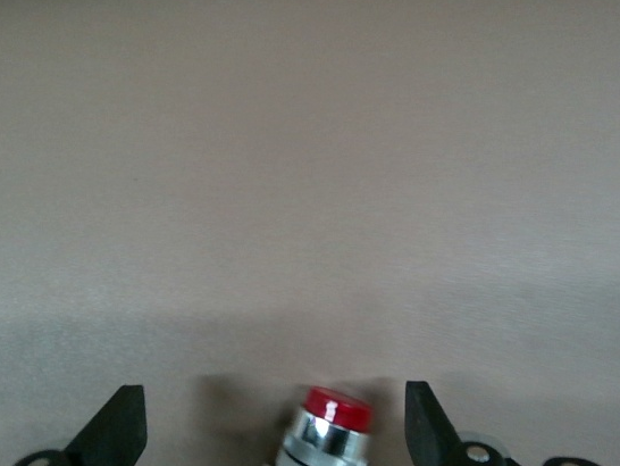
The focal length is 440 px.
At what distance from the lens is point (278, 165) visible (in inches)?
7.24

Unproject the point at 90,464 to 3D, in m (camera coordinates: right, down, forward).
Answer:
(-0.057, 0.060, 0.114)

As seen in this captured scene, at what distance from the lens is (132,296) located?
0.175 metres

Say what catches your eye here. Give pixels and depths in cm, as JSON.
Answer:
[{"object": "small white-bodied red button", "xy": [326, 442], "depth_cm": 14.4}]

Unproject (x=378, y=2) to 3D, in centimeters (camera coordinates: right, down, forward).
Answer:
(3.1, -10.5, 19.8)

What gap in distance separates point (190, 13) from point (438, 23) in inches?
4.46

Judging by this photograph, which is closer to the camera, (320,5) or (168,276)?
(168,276)

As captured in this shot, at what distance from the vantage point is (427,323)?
0.556ft

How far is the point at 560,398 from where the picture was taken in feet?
0.534

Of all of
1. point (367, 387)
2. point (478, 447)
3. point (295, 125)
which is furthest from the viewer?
point (295, 125)

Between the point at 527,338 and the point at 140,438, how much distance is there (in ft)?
0.470

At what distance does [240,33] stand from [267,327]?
5.13 inches

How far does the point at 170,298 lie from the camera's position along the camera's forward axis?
174 mm

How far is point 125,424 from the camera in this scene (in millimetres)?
133

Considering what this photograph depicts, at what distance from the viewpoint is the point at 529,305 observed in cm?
17.0

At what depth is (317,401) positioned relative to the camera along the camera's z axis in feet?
0.498

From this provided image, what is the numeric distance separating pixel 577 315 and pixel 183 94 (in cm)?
18.4
